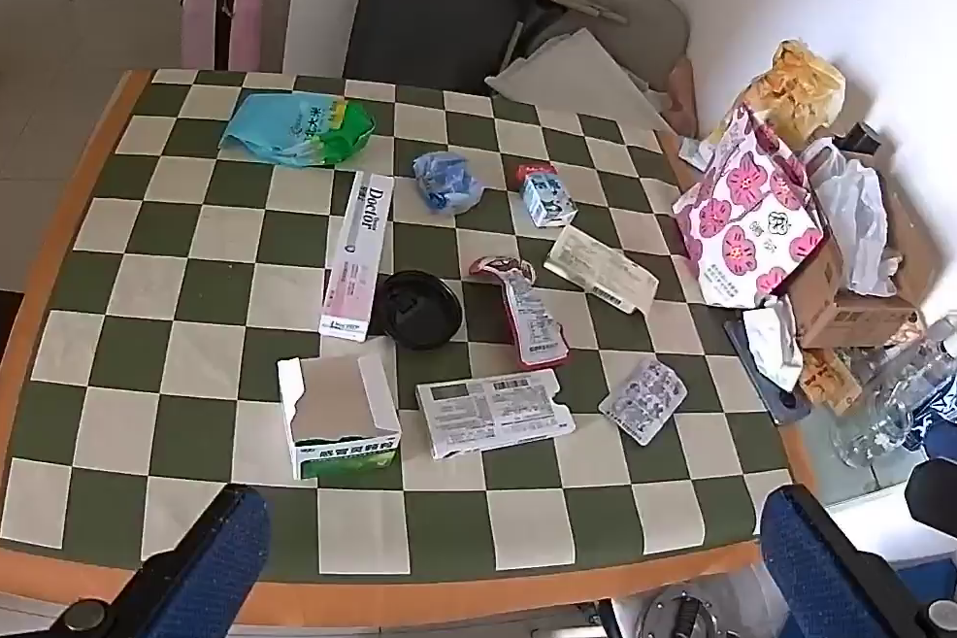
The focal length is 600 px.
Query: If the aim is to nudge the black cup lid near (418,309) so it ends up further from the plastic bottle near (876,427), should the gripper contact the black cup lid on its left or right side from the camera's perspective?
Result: Right.
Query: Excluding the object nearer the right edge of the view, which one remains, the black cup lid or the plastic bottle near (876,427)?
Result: The black cup lid.
